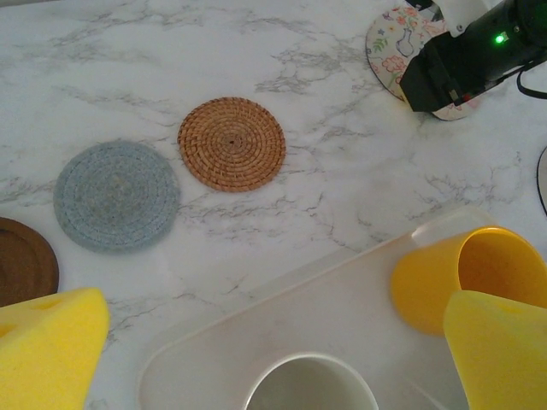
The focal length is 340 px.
Prompt: Do you know how far the fingertips are from the yellow cup seen at <427, 286>? Answer in a sentence.
Response: Measured at the fingertips, my distance to the yellow cup seen at <427, 286> is 20.6 centimetres.

Prompt: Left or right of the gripper: the white tray seen at <342, 317>? Answer in a sentence.
Response: The side of the gripper that the white tray seen at <342, 317> is on is the right.

Prompt: up or down, gripper frame, gripper line to the white tray seen at <342, 317>, how far
Answer in a sentence.
Response: In the end effector frame, the vertical misalignment between the approach axis and the white tray seen at <342, 317> is 16.5 centimetres down.

Prompt: Report the distance the white tray seen at <342, 317> lies ahead of the fingertips along the gripper's heading. Answer in a sentence.
Response: The forward offset of the white tray seen at <342, 317> from the gripper's fingertips along the approach axis is 14.4 centimetres.

